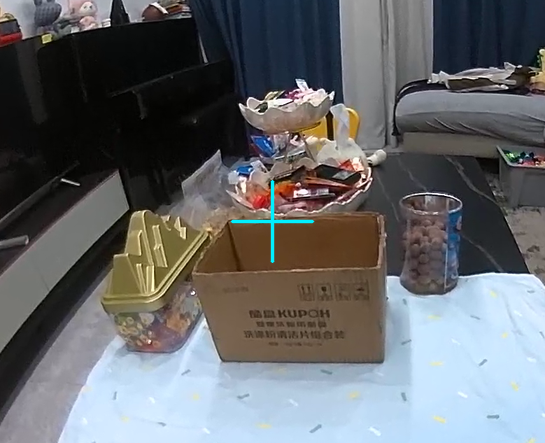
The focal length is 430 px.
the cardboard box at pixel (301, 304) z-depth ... 0.51 m
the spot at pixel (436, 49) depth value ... 2.55 m
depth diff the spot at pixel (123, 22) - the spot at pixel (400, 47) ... -0.44 m
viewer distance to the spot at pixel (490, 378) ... 0.46 m
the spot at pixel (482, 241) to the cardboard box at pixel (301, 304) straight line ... 0.46 m
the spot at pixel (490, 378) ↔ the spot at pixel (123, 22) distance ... 2.46 m
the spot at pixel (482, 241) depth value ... 0.77 m
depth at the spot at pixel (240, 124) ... 2.97 m
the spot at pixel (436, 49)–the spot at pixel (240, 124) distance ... 1.38 m
